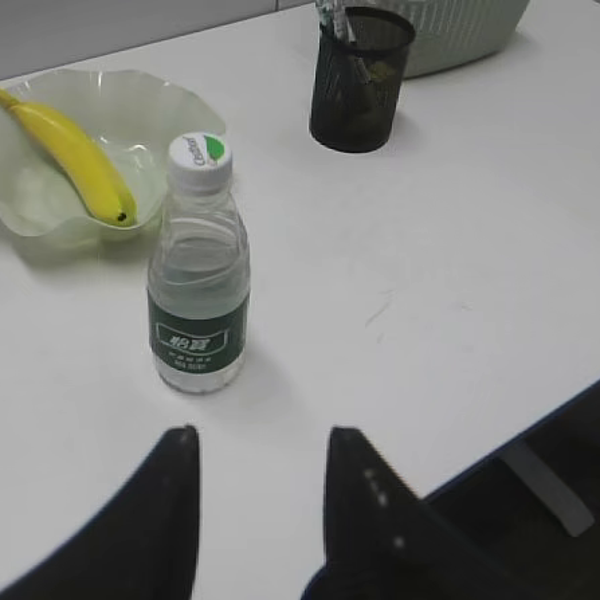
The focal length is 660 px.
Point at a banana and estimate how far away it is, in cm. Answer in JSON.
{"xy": [102, 188], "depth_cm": 48.1}
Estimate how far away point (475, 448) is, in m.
0.402
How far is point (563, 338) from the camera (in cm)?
46.5
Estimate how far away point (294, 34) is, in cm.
75.8
